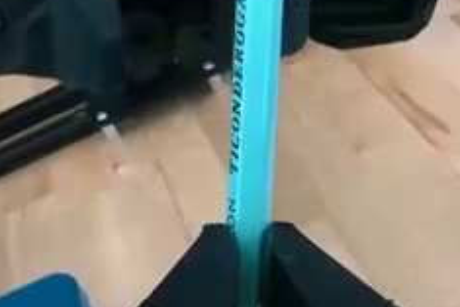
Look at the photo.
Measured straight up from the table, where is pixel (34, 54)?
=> roughly 27.3cm
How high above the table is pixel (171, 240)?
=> roughly 0.0cm
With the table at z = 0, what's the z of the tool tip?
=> roughly 26.8cm
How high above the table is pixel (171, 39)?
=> roughly 24.7cm
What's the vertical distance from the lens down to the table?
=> roughly 35.6cm
